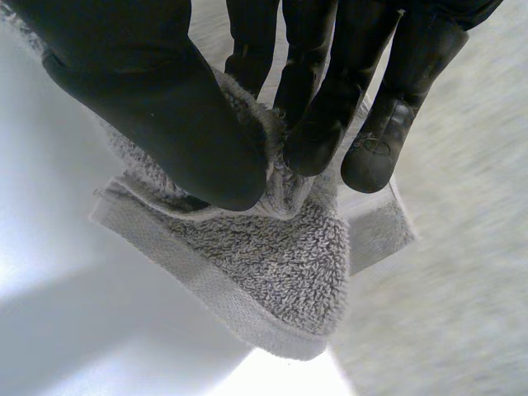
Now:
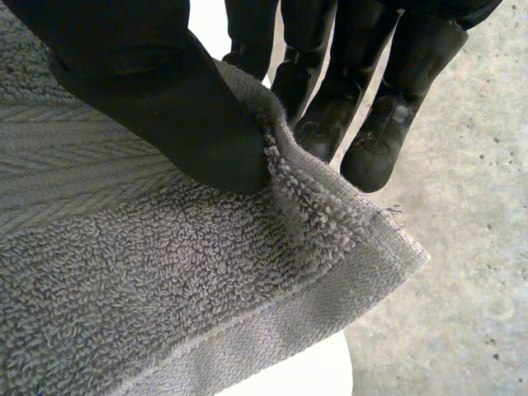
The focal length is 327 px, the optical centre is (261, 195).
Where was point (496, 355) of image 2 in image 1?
out of view
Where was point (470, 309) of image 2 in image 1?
[431, 360]
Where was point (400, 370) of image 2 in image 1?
out of view
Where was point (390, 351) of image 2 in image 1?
out of view
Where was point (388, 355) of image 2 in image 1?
out of view
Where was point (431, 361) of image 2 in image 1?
out of view
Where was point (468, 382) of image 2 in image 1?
out of view
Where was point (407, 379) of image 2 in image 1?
out of view
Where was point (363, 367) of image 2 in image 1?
out of view
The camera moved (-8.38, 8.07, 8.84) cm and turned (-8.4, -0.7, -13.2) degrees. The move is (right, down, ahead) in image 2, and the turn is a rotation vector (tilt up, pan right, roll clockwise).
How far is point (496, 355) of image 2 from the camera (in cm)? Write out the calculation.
In image 1: out of view, so can't triangulate
Depth by eye ≈ 46.9 cm
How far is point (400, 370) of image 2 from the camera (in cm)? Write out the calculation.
In image 1: out of view, so can't triangulate
Depth by eye ≈ 52.0 cm
